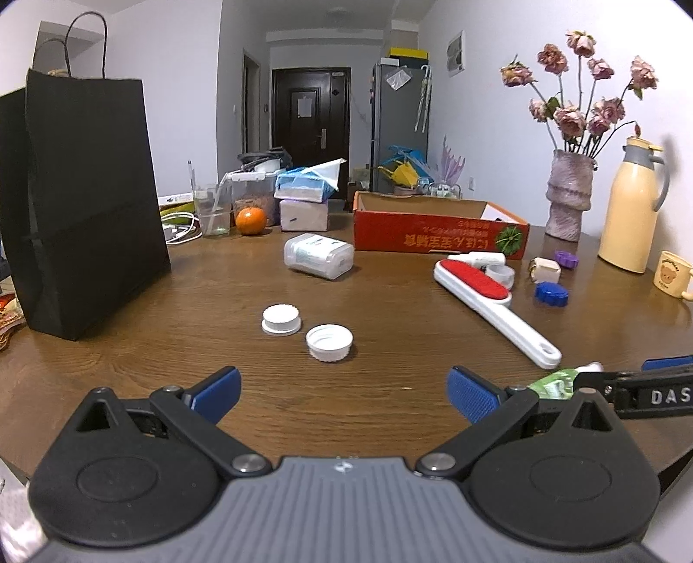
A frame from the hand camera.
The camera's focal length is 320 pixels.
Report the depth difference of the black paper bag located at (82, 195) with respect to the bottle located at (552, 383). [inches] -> The range offset of the black paper bag located at (82, 195) beyond the bottle located at (552, 383) is 3.1 inches.
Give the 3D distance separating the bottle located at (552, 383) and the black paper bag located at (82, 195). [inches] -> distance from the bottle located at (552, 383) to the black paper bag located at (82, 195) is roughly 20.4 inches
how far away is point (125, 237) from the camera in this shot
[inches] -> The range from the camera to point (125, 237) is 14.9 inches.
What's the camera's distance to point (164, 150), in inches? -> Measured from the camera, point (164, 150) is 96.0 inches away.
